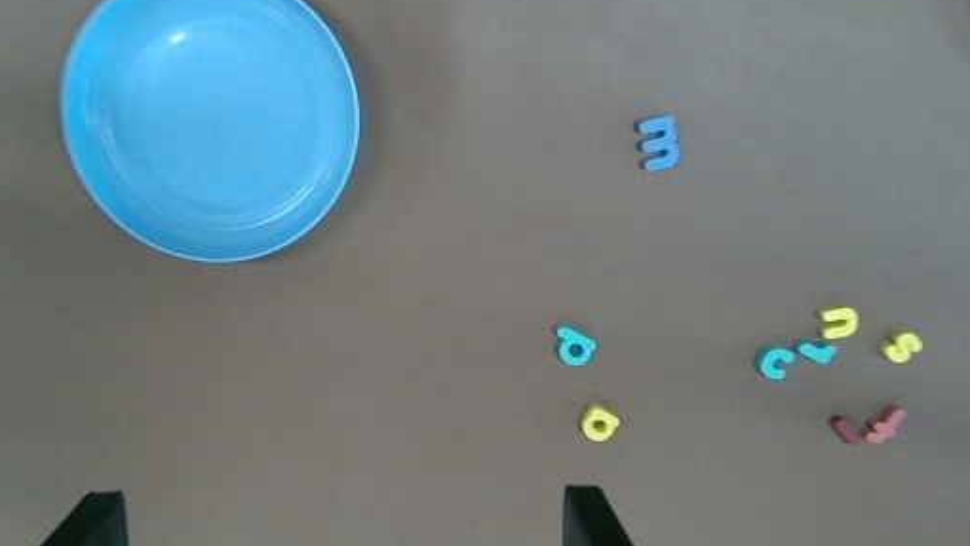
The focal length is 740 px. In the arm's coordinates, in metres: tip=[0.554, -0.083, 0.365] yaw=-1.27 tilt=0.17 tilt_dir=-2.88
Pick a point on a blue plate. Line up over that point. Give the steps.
Blue plate: at (210, 109)
Spot straight below the gripper: (383, 178)
Error right in the image ≈ -0.119 m
Error up in the image ≈ 0.053 m
Image right, in the arm's axes = (cos(yaw), sin(yaw)) = (cos(-1.27), sin(-1.27)) = (0.296, -0.955)
Image up, in the arm's axes = (-sin(yaw), cos(yaw)) = (0.955, 0.296)
Move = error right × image right + error up × image up = -0.119 × (0.296, -0.955) + 0.053 × (0.955, 0.296) = (0.015, 0.129) m
New position = tip + move = (0.554, -0.083) + (0.015, 0.129) = (0.569, 0.046) m
Distance to move = √(0.015² + 0.129²) = 0.130 m
Lined up already (within 0.02 m)? 0.130 ≥ 0.02, so no
